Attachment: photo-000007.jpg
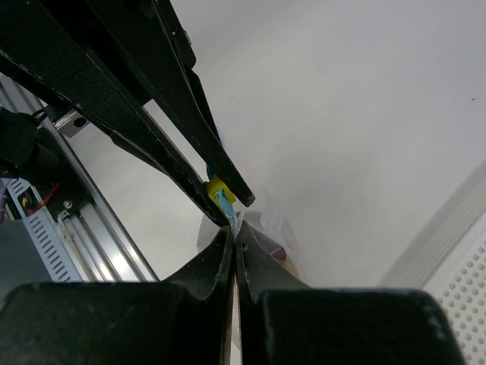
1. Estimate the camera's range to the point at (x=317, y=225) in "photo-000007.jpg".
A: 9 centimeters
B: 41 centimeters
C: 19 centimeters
B
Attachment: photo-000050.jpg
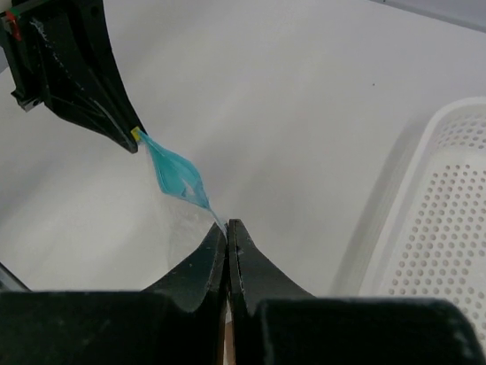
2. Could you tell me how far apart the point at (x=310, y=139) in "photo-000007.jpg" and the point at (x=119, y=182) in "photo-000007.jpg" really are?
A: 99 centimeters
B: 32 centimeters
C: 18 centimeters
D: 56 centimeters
B
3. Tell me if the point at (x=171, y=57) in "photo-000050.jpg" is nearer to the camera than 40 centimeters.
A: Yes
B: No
B
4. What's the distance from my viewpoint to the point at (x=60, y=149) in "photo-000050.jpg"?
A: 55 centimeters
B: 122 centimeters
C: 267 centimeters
A
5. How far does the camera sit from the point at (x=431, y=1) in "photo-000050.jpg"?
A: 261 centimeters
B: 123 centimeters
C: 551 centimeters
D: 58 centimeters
D
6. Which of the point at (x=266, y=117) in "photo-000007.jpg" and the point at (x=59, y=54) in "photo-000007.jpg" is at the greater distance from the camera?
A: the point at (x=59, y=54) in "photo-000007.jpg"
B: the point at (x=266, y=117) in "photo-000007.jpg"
B
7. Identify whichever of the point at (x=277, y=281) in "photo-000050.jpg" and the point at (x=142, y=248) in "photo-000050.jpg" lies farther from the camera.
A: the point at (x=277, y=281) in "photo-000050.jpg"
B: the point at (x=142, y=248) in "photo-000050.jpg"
B
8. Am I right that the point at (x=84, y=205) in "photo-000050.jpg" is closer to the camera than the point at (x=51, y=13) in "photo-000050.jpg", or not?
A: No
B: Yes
A
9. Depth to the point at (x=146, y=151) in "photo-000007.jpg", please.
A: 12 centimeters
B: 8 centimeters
A
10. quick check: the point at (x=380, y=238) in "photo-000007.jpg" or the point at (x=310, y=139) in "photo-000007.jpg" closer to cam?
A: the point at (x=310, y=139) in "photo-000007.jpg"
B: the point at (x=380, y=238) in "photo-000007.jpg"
B
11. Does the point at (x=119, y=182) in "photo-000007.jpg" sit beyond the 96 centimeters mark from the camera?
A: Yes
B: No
B
